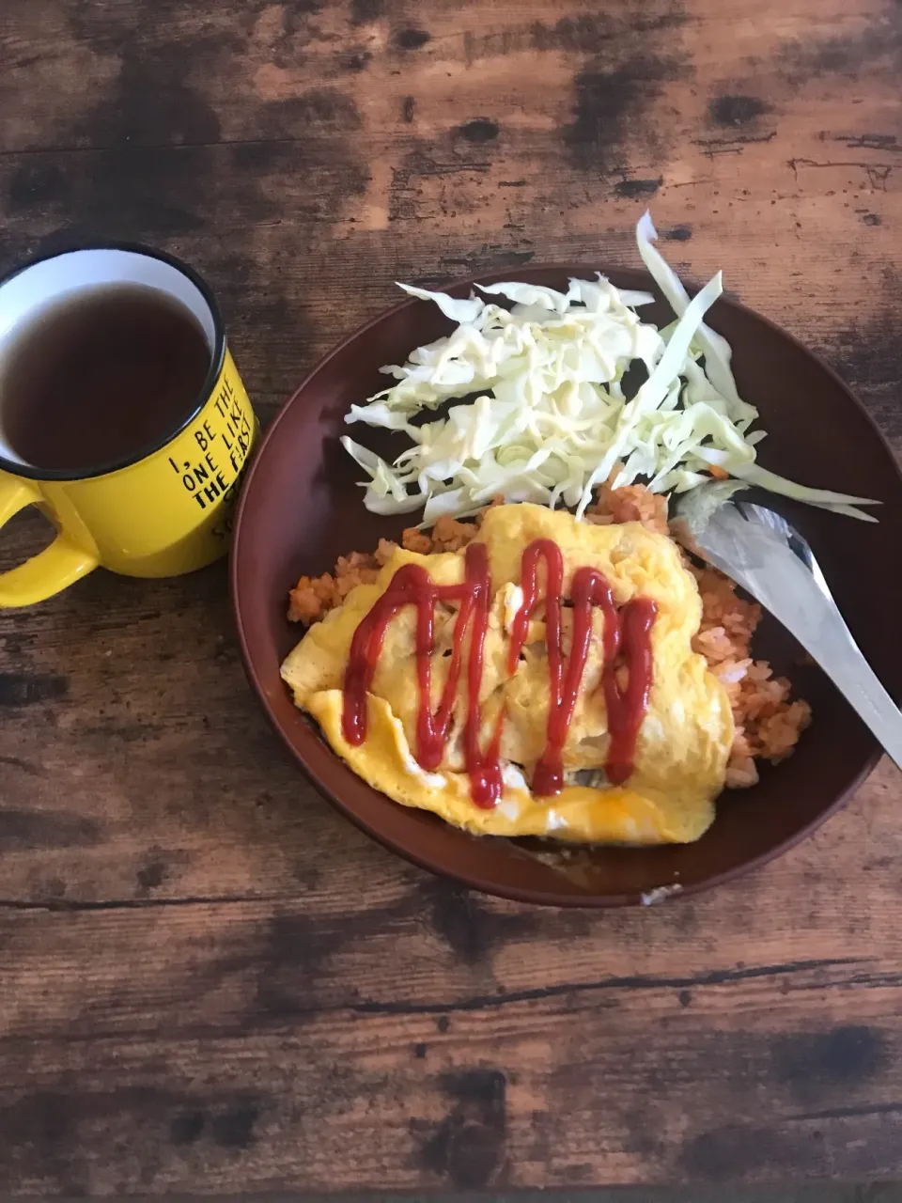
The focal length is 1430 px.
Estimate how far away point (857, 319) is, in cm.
57.3
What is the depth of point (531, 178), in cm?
60.3
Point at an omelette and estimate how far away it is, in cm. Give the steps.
Location: (527, 683)
Edges: (296, 648), (729, 716)
Span in pixels = √((729 − 296)² + (716 − 648)²) = 438 px
Actual span ≈ 15.4 cm
Depth = focal length × actual span / span in pixels = 1430 × 15.4 / 438 = 50.3 cm
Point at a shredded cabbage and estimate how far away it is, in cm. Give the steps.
Location: (566, 400)
Edges: (346, 419), (872, 502)
Span in pixels = √((872 − 346)² + (502 − 419)²) = 533 px
Actual span ≈ 20.4 cm
Depth = focal length × actual span / span in pixels = 1430 × 20.4 / 533 = 54.7 cm
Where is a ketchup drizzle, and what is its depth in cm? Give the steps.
Location: (561, 666)
Edges: (349, 662), (649, 666)
Span in pixels = √((649 − 349)² + (666 − 662)²) = 300 px
Actual span ≈ 10.5 cm
Depth = focal length × actual span / span in pixels = 1430 × 10.5 / 300 = 50.0 cm
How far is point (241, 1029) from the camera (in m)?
0.495
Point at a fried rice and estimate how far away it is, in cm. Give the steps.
Location: (711, 640)
Edges: (339, 557), (804, 701)
Span in pixels = √((804 − 339)² + (701 − 557)²) = 487 px
Actual span ≈ 17.7 cm
Depth = focal length × actual span / span in pixels = 1430 × 17.7 / 487 = 52.0 cm
